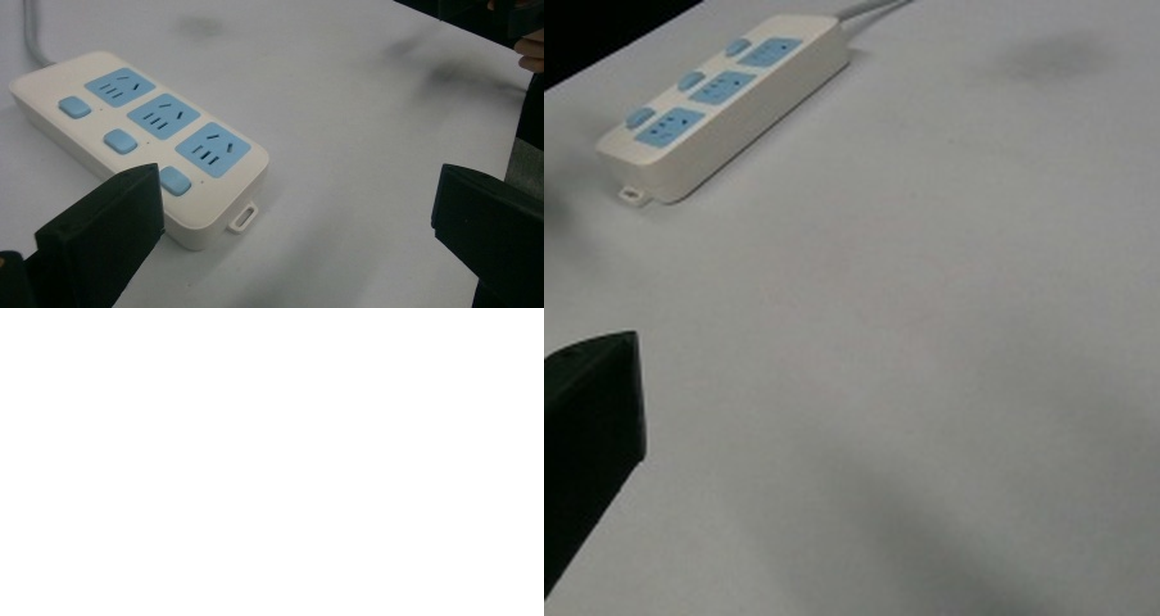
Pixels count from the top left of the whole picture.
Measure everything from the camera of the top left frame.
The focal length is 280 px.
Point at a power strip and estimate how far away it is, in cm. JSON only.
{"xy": [140, 140], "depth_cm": 16.6}
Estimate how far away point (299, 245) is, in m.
0.17
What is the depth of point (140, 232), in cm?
7.6
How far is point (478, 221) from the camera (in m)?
0.07
